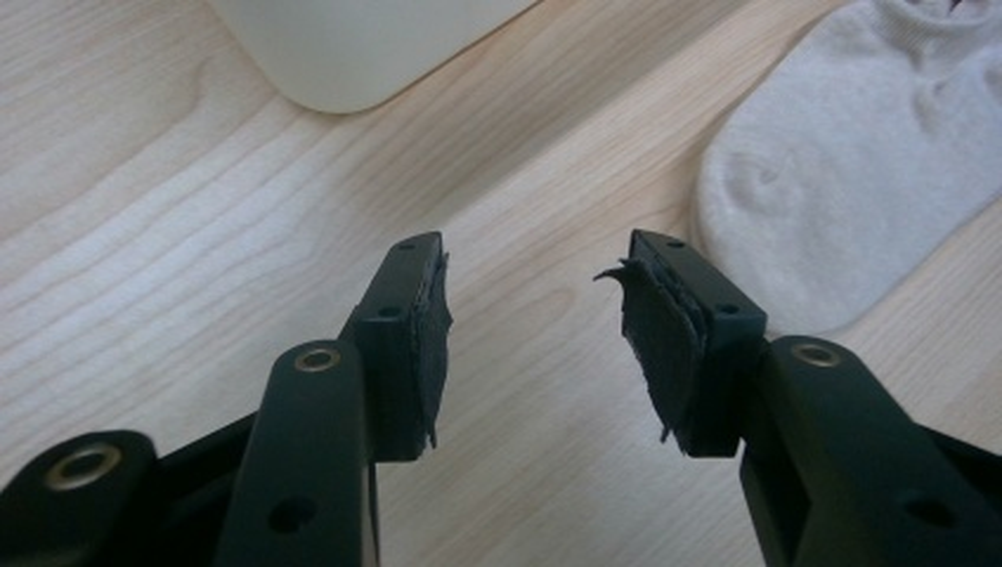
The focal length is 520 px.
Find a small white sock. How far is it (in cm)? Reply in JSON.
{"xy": [854, 157], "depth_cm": 18.0}
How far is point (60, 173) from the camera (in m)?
0.154
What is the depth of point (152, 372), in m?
0.144
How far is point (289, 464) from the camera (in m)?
0.057
